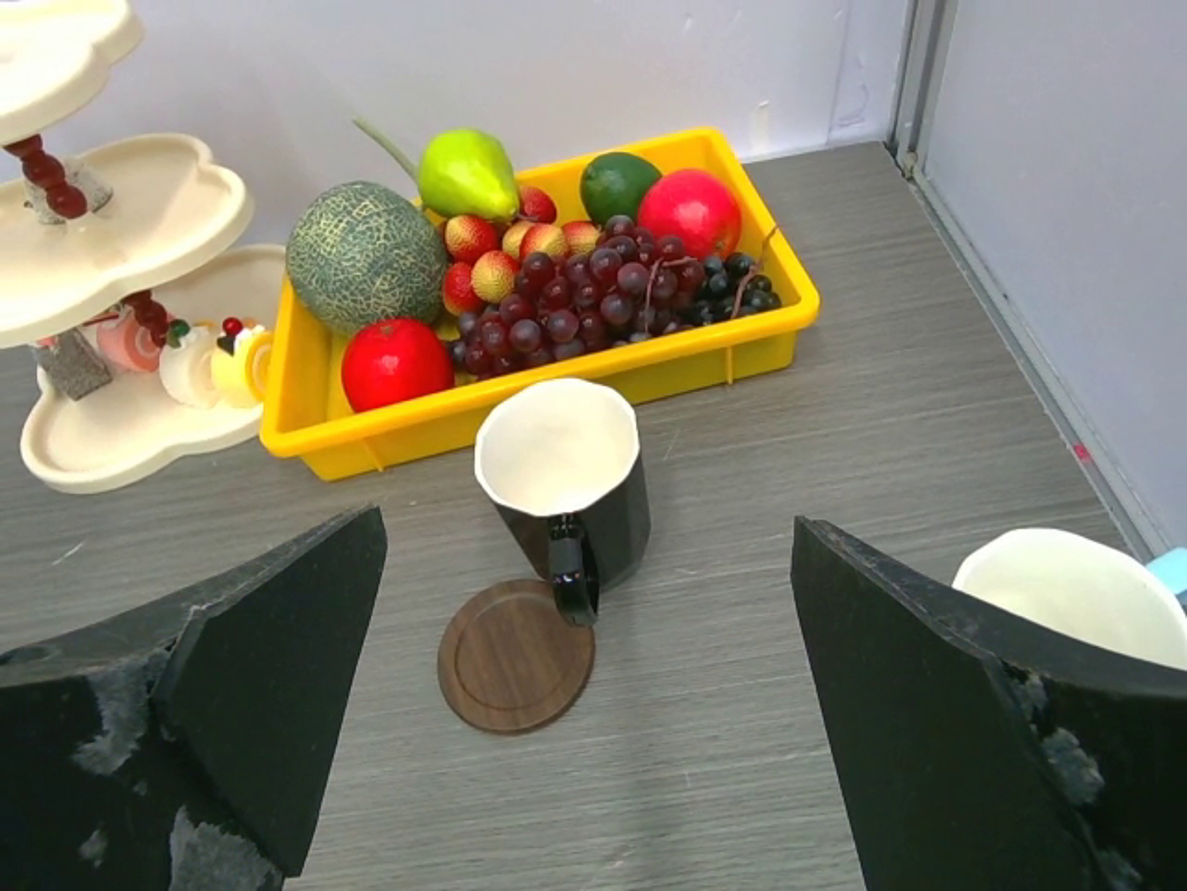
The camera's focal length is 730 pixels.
Find the depth of the wooden coaster. Report lengths in cm. Return JSON. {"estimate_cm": 40}
Find the depth of the black mug @ x=559, y=459. Report lengths in cm. Return JSON. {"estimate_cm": 37}
Find the depth of the white mug @ x=1082, y=589. Report lengths in cm. Return JSON. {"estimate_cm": 29}
What is the true length of the black mug @ x=559, y=459, not its size in pixels? Report lengths in cm. Return JSON. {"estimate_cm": 12}
